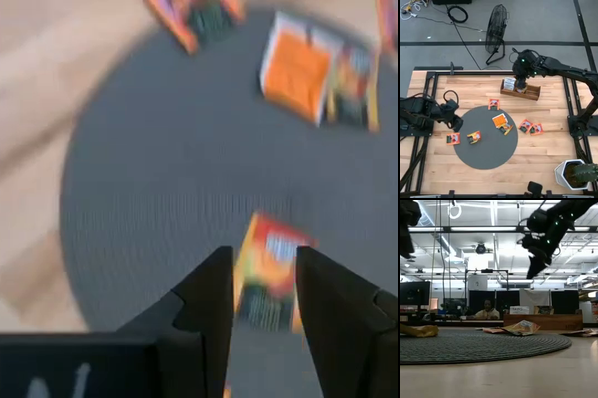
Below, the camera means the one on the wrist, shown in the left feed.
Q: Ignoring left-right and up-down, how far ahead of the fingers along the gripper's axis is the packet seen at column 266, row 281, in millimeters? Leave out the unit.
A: 139
